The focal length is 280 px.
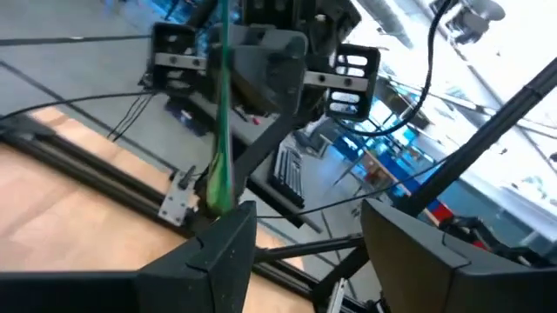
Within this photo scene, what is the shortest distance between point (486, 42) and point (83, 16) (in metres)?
5.124

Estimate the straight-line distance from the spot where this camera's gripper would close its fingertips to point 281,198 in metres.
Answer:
0.816

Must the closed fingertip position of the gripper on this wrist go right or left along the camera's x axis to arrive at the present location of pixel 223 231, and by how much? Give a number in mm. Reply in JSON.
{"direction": "left", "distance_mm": 26}

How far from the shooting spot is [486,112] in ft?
13.333

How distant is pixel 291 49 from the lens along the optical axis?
198 mm

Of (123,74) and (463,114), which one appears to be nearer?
(123,74)

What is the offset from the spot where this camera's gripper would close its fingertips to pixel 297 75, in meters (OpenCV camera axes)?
(0.002, -0.080, 0.092)

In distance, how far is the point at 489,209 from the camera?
4.111 m

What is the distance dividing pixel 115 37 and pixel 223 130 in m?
4.515

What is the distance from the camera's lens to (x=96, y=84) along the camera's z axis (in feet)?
8.238

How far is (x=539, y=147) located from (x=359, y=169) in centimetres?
249.7

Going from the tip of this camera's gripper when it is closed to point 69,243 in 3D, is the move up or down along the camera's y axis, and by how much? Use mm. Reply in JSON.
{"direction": "down", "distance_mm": 105}

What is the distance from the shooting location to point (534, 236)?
12.744 feet

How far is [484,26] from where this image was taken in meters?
3.305

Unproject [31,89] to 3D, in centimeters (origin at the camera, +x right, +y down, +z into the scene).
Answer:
(-170.1, -48.2, 190.8)

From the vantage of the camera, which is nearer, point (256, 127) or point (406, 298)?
point (406, 298)

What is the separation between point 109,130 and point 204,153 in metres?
0.958

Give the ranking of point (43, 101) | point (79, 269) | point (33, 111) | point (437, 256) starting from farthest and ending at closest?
point (43, 101), point (33, 111), point (79, 269), point (437, 256)

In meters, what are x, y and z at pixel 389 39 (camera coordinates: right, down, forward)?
(1.660, -1.835, 4.281)

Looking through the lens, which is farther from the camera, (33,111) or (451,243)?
(33,111)

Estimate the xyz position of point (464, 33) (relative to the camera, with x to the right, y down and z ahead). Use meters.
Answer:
(2.303, -1.584, 3.501)

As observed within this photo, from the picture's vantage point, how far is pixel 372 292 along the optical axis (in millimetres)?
2963

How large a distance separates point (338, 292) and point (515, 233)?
15.274 ft

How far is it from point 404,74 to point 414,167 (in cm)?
148.3

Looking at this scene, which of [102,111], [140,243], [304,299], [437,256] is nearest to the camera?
[437,256]

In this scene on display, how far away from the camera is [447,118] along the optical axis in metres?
4.259

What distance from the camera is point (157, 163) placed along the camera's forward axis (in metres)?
2.237
